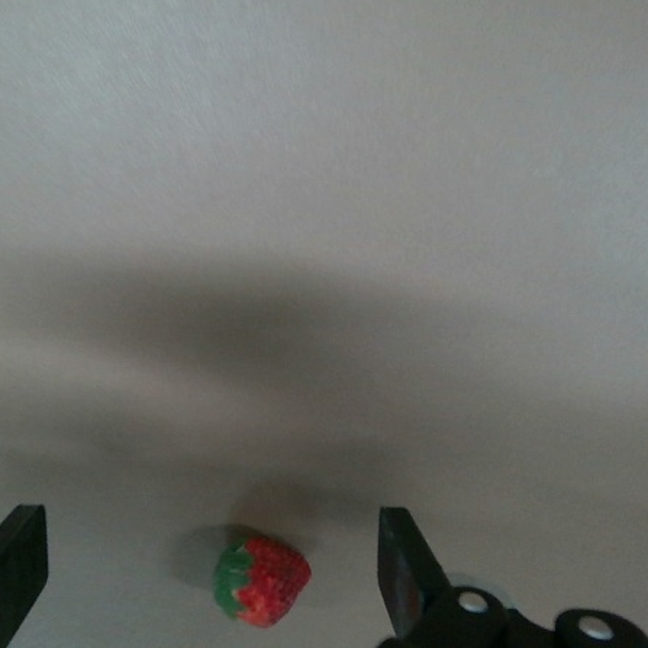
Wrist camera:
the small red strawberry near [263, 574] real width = 3.3 centimetres
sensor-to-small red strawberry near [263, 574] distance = 21.2 centimetres
